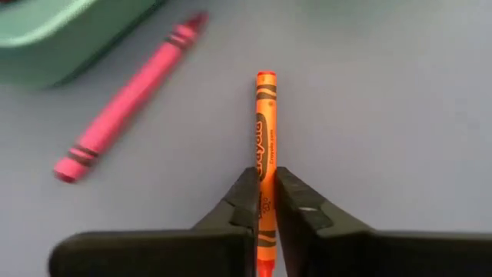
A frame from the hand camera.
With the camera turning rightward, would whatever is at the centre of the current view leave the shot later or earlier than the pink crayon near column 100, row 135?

Later.

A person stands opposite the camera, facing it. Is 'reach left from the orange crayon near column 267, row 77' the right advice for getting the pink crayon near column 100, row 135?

No.

